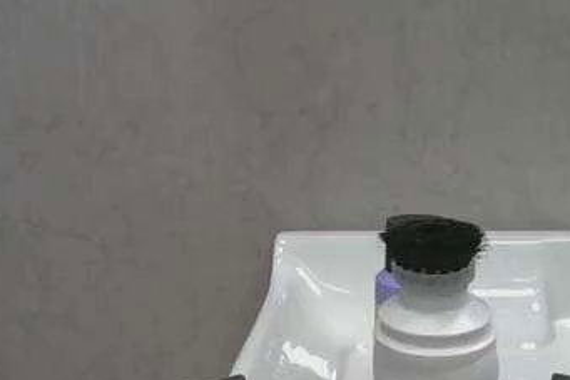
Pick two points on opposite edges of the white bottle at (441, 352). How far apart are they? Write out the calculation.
Physical size ~ 3.9 cm
Edges: (373, 352), (495, 352)
Size in pixels = 495 - 373 = 122 px
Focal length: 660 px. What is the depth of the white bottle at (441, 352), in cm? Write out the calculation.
Distance = focal length * physical size / size in pixels = 660 * 3.9 / 122 = 21.1 cm
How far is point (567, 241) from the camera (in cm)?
53.0
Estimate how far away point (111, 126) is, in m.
0.531
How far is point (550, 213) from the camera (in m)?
0.549
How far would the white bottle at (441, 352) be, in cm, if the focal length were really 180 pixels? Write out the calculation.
Distance = focal length * physical size / size in pixels = 180 * 3.9 / 122 = 5.8 cm
